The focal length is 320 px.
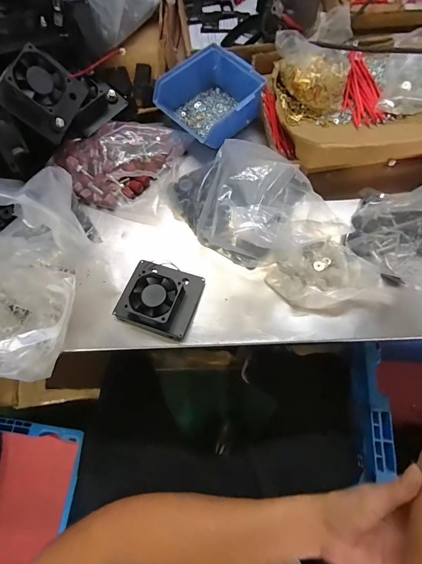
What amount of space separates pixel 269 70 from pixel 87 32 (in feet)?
0.942

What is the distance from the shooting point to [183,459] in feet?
2.088

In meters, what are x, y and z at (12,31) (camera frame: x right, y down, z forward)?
(-0.244, -0.307, 0.389)

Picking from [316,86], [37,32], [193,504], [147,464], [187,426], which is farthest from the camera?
[187,426]

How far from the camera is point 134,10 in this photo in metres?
0.489

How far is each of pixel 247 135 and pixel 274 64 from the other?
0.119 meters

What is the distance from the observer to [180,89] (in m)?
0.519

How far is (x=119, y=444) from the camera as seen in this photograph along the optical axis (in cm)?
61.6

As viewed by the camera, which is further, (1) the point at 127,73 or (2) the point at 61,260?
(1) the point at 127,73

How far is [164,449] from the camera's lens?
63.6cm

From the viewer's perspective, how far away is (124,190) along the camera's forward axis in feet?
1.545

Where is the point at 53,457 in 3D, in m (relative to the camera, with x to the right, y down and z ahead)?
(-0.536, 0.597, 1.076)

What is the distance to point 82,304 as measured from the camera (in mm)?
440

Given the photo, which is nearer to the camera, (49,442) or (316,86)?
(316,86)

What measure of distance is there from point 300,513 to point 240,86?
582 millimetres

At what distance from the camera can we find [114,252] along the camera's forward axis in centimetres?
45.8

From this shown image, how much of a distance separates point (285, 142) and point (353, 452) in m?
0.576

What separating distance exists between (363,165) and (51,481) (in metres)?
1.285

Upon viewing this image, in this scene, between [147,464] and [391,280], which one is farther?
[147,464]

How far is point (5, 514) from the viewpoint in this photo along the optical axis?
3.347 ft

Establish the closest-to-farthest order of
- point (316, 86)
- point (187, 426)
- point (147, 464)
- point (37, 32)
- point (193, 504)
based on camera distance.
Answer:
1. point (193, 504)
2. point (37, 32)
3. point (316, 86)
4. point (147, 464)
5. point (187, 426)

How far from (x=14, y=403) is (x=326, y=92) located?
105.2 centimetres

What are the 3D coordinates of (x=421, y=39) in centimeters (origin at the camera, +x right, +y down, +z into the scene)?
(32.4, -37.3, 48.6)
